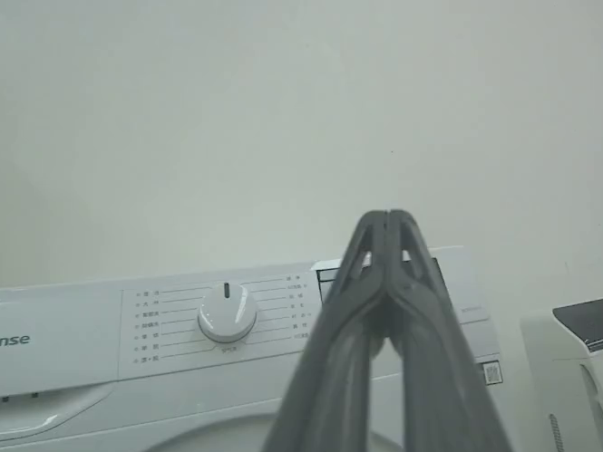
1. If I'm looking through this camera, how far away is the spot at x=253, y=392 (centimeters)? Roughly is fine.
47 cm.
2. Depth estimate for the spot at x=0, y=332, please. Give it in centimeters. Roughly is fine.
47 cm.
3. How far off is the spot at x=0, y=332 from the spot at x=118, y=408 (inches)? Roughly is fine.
5 in.
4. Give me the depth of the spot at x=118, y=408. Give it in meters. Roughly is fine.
0.46 m.
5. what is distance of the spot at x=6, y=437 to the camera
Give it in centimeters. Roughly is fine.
45 cm.
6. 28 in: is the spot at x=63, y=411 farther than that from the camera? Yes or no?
No.
